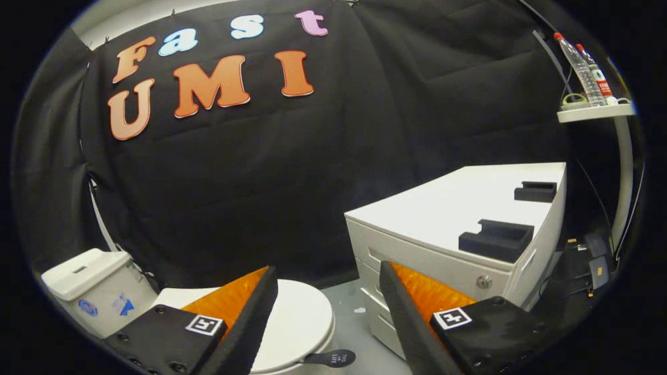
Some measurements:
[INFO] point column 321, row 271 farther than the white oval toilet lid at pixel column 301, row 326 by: 88.0 cm.
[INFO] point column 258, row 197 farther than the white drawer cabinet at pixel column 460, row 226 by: 71.3 cm.
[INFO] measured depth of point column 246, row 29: 87.2 cm.
